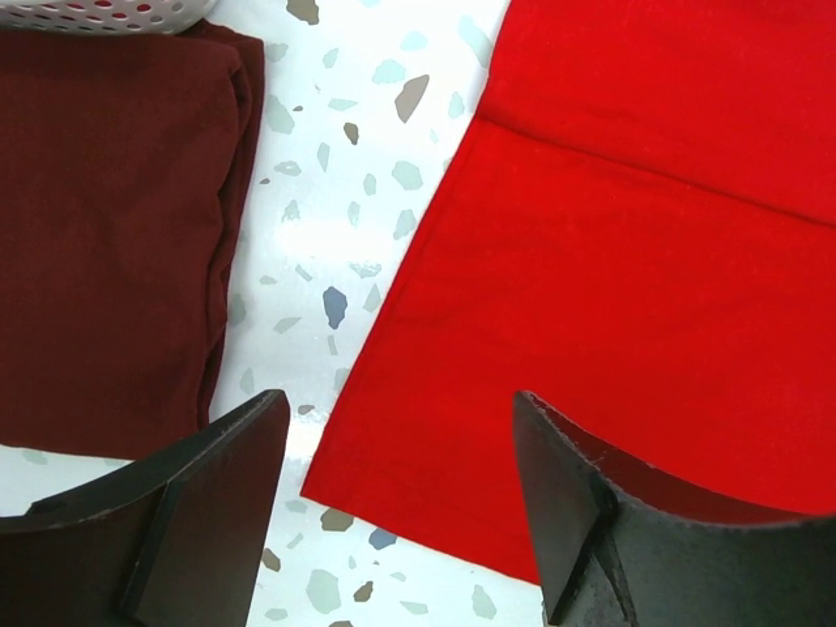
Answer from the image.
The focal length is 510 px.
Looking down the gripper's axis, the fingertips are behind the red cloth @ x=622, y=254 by 12.2 centimeters.
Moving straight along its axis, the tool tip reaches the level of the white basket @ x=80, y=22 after 17.8 centimeters.
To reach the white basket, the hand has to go left.
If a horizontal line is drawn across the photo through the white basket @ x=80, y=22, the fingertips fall below it.
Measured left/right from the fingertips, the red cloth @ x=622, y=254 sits 11.2 centimeters to the right.
